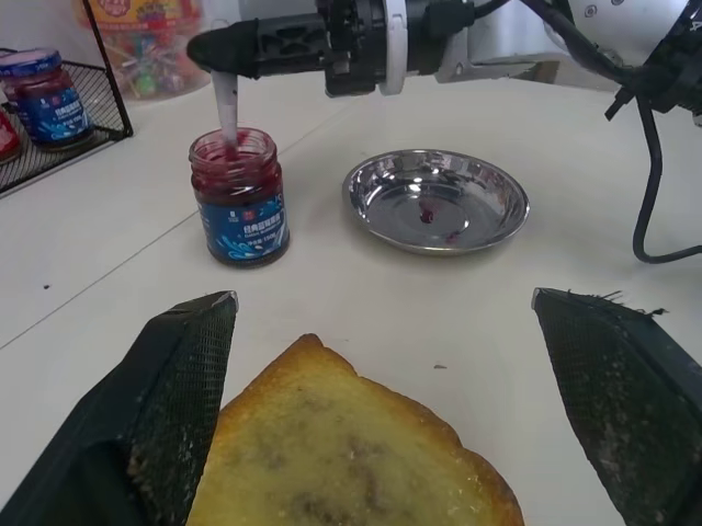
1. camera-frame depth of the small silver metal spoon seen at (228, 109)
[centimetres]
It's about 27.0 cm away.
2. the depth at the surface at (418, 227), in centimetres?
Estimated at 33.5 cm.
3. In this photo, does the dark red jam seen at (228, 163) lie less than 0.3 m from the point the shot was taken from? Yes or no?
Yes
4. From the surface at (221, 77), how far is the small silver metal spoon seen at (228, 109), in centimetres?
About 1.9 cm, straight-line.
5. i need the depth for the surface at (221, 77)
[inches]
I'd say 10.4 in.
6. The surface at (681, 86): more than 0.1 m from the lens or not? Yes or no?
Yes
